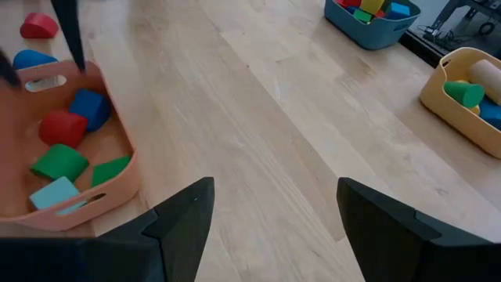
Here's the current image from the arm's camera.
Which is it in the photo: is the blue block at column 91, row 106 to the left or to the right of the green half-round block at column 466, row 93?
left

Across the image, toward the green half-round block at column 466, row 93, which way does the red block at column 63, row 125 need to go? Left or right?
right

